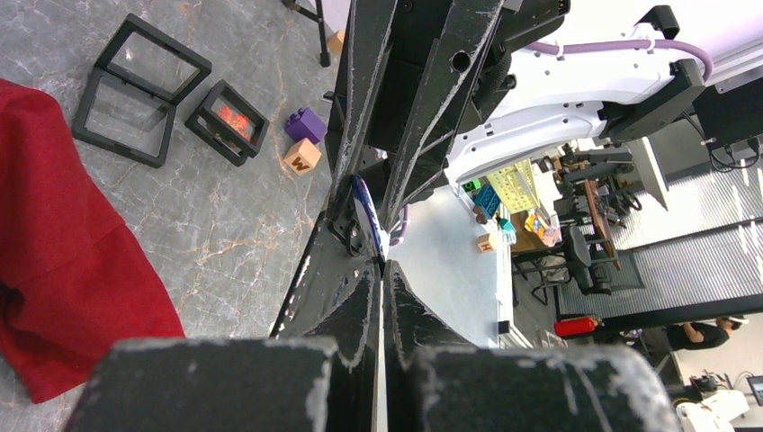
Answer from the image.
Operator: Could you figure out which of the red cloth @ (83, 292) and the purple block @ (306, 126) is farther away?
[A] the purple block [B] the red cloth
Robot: A
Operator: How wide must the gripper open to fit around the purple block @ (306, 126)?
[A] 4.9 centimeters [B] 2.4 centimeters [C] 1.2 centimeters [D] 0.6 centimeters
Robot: A
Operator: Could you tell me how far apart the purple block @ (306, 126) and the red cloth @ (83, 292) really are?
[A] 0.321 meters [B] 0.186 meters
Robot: A
